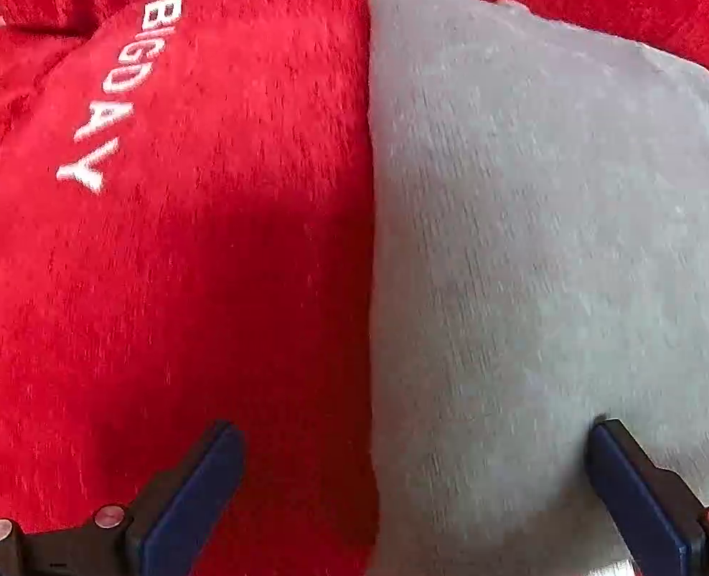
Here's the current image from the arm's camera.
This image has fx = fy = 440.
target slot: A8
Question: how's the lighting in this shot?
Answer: fairly bright, with some soft shadows

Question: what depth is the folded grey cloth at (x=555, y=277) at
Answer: The folded grey cloth at (x=555, y=277) lies at roughly 0.106 meters from the camera.

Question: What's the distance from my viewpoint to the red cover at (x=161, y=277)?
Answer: In camera coordinates, the red cover at (x=161, y=277) has a depth of 0.147 meters.

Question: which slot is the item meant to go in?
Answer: A8

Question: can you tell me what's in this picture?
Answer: a close-up of soft, fuzzy red and grey fabric with white lettering on the red part, and two dark gripper fingers at the bottom.

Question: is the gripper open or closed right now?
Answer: it's open

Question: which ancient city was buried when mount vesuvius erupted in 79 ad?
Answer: pompeii

